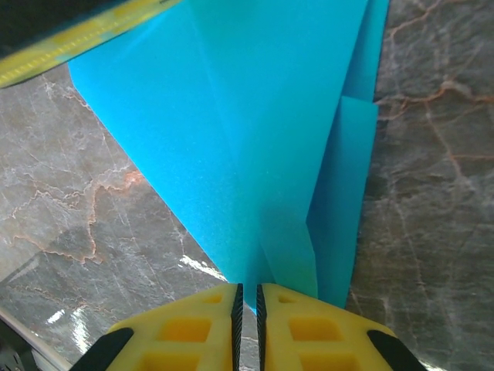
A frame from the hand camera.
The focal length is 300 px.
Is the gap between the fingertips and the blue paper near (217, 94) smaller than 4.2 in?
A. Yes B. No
A
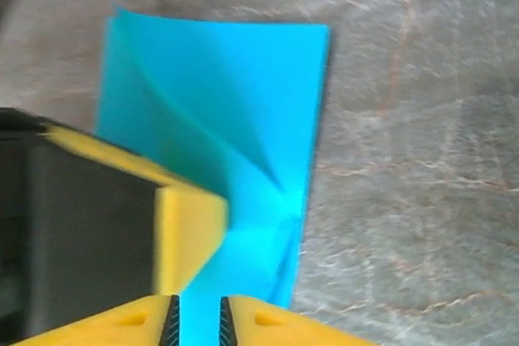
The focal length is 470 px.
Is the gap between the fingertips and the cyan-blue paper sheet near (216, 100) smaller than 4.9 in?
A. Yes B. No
A
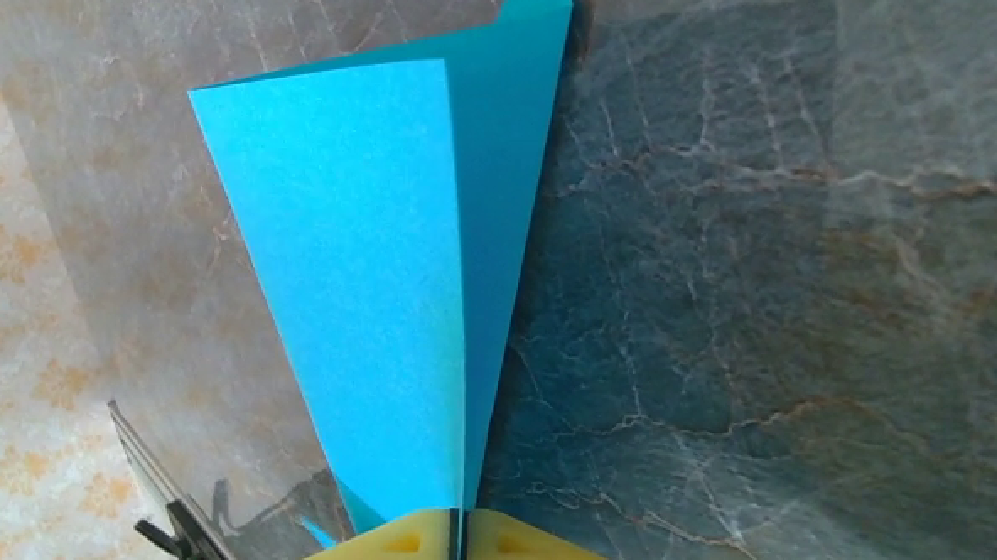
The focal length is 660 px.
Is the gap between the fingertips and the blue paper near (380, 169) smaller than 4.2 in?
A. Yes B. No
A
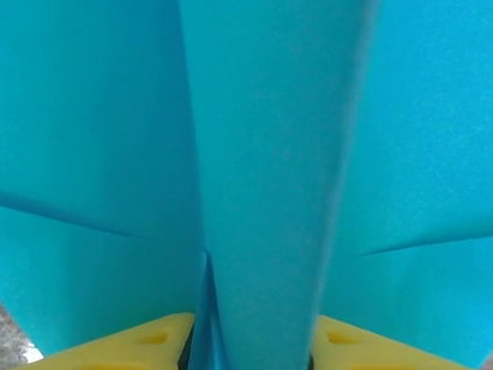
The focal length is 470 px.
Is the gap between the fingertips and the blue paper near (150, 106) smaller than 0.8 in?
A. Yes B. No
B
